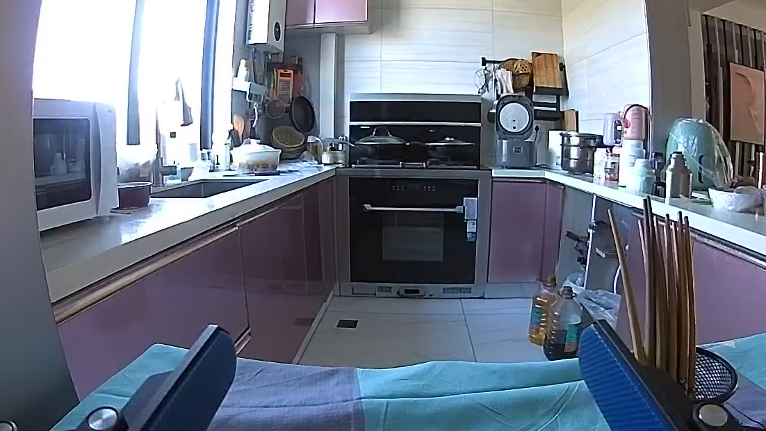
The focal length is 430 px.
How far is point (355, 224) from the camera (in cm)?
247.8
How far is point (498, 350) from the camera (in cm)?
188.4
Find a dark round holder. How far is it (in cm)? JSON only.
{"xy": [716, 379], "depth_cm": 23.8}
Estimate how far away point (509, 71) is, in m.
2.734
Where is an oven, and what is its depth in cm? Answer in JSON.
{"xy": [419, 225], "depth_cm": 247.9}
